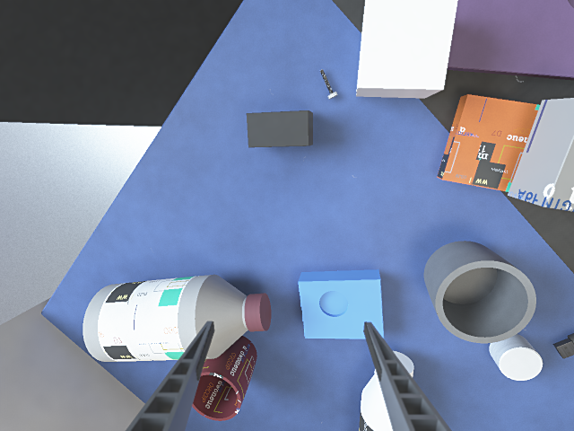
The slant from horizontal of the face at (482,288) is 0°.
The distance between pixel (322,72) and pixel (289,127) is 2.0 in.
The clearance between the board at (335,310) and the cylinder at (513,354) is 3.5 in.
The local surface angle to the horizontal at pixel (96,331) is 17°.
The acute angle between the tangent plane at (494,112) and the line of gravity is 90°.
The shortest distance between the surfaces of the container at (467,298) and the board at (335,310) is 1.4 in.
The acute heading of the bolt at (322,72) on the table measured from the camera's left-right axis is 64°.
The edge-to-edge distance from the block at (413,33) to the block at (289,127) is 1.4 in.
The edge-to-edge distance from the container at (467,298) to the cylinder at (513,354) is 1.3 in.
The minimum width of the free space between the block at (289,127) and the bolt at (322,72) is 0.6 in.
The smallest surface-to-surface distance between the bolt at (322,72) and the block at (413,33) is 0.5 in.
